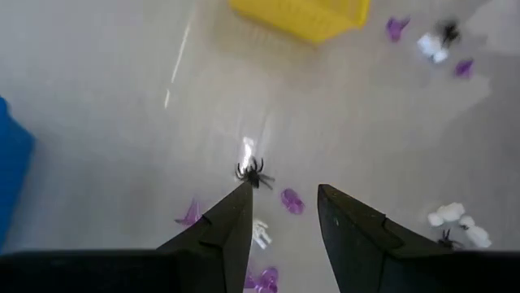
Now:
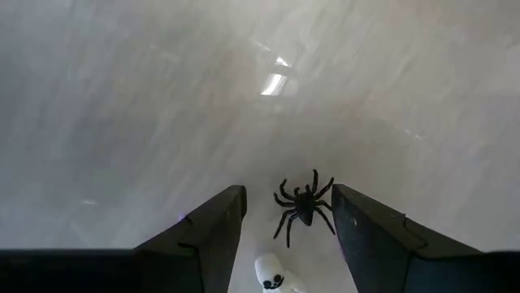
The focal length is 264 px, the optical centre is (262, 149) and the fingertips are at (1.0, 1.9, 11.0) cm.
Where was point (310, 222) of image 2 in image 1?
[258, 186]
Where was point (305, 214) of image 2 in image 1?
[254, 182]
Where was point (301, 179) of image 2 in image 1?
[247, 162]
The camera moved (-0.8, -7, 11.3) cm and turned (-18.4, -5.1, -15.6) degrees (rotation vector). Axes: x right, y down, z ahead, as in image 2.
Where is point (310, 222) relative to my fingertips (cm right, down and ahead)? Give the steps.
Same point in image 1: (258, 186)
Lens distortion: small
Corrected for the turn = (258, 186) rotated by (18.4, 5.1, 15.6) degrees = (283, 102)
Disparity in y = 102 - 222 = -120 px
Pixels from centre = 102 - 149 = -47 px
Depth = (focal length × move down - pixels from centre × move ahead) / disparity = (264 × (-7) - (-47) × 11.3) / (-120) = (-1848 - (-531.1)) / (-120) = -1316.9 / (-120) = 11.0 cm
Right of the camera = (x - centre x) × depth / focal length = (310 - 262) × 11.0 / 264 = 2.0 cm
Down from the camera = (y - centre y) × depth / focal length = (222 - 149) × 11.0 / 264 = 3.0 cm
From the fingertips = (right, down, depth) - fingertips = (2.0, 3.0, 11.0) - (1.0, 1.9, 11.0) = (1.0, 1.1, 0.0) cm
Between the fingers? maybe
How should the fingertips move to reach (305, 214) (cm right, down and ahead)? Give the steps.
Same point in image 1: (254, 182)
Lens distortion: small
Corrected for the turn = (254, 182) rotated by (18.4, 5.1, 15.6) degrees = (280, 97)
Disparity in y = 97 - 214 = -117 px
Pixels from centre = 97 - 149 = -52 px
Depth = (focal length × move down - pixels from centre × move ahead) / disparity = (264 × (-7) - (-52) × 11.3) / (-117) = (-1848 - (-587.6)) / (-117) = -1260.4 / (-117) = 10.8 cm
Right of the camera = (x - centre x) × depth / focal length = (305 - 262) × 10.8 / 264 = 1.8 cm
Down from the camera = (y - centre y) × depth / focal length = (214 - 149) × 10.8 / 264 = 2.7 cm
From the fingertips = (right, down, depth) - fingertips = (1.8, 2.7, 10.8) - (1.0, 1.9, 11.0) = (0.8, 0.8, -0.2) cm
Between the fingers? yes
